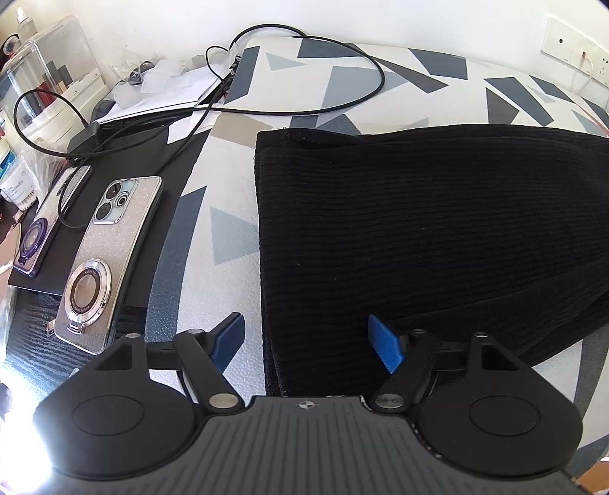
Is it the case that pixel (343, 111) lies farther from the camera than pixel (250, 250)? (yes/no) Yes
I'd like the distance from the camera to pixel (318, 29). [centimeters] 36.9
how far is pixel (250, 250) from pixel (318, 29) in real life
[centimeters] 41.4
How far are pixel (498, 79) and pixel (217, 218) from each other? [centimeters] 47.3
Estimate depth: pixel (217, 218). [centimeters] 21.2
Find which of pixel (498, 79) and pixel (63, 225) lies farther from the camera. pixel (498, 79)
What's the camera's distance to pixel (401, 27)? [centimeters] 34.7
